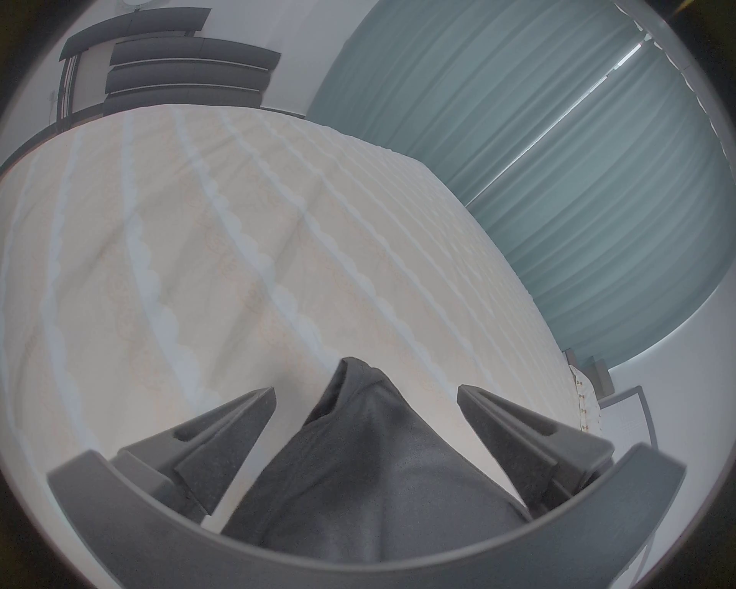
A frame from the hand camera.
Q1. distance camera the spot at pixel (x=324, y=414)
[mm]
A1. 112 mm

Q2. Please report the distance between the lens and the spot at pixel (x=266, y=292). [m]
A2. 0.131 m

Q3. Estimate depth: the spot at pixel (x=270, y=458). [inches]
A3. 3.2 in

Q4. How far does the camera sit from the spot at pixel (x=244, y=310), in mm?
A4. 117 mm

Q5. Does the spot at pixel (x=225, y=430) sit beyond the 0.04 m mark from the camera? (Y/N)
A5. Y

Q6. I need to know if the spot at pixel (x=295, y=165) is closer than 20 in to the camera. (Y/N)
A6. Y

